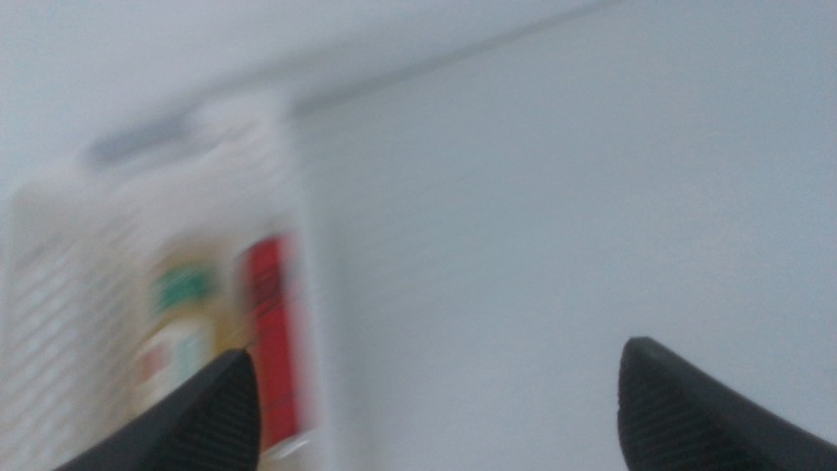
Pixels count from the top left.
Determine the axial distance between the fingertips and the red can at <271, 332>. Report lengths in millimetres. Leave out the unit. 258
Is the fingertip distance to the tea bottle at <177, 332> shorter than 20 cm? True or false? false
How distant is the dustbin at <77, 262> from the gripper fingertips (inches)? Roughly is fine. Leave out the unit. 15
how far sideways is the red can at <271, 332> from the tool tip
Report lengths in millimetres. left: 106
